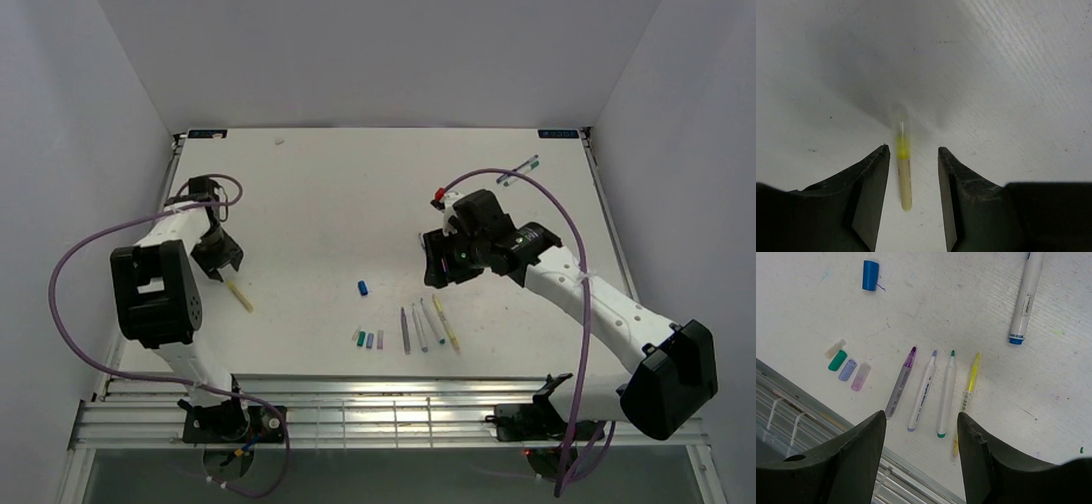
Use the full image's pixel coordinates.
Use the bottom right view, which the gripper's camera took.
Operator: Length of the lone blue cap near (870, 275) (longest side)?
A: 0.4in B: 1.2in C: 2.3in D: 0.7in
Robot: B
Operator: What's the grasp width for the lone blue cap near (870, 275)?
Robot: 0.6in
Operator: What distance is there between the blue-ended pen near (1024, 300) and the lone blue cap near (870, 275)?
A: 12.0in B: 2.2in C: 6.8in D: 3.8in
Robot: C
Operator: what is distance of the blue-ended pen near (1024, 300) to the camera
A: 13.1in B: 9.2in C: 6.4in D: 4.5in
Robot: B
